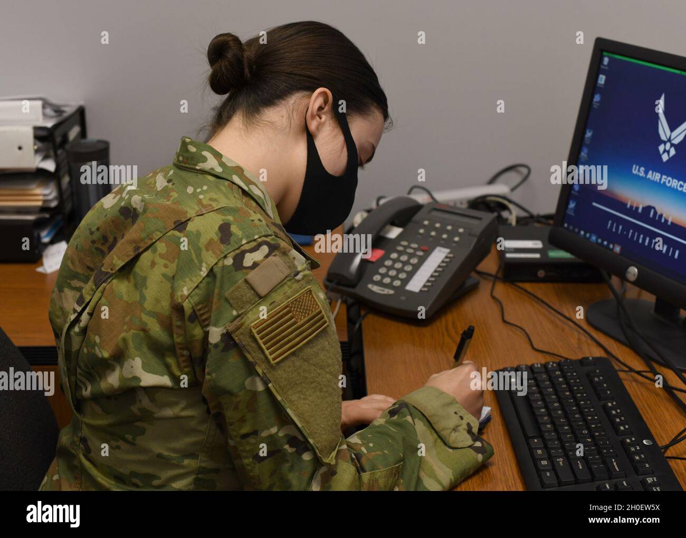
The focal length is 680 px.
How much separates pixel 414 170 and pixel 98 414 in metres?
1.09

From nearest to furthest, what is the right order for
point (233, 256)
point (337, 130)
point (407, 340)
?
point (233, 256) → point (337, 130) → point (407, 340)

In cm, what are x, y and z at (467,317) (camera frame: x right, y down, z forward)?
(24, 9, 130)

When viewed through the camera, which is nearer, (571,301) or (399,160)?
(571,301)

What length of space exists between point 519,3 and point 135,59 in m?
0.91

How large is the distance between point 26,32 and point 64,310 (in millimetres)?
914

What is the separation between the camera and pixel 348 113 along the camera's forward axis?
1004mm

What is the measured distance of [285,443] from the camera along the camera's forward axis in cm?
82

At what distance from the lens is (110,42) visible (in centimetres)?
159

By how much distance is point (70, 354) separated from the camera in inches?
35.3

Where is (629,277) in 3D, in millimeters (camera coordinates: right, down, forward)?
(511, 15, 1208)

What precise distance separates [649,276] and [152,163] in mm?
1187

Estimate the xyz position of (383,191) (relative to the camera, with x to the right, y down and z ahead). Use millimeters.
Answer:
(107, -204, 1774)

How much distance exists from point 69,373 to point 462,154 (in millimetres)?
1152

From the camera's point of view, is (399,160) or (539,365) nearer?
(539,365)

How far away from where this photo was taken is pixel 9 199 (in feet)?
4.87

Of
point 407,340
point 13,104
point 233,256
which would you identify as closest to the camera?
point 233,256

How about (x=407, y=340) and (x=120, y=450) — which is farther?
(x=407, y=340)

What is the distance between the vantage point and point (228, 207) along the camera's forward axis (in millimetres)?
841

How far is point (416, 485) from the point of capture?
926mm

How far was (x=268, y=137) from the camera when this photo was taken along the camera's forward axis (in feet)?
3.11

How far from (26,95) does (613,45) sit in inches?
51.8

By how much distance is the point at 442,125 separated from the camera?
1.70 metres
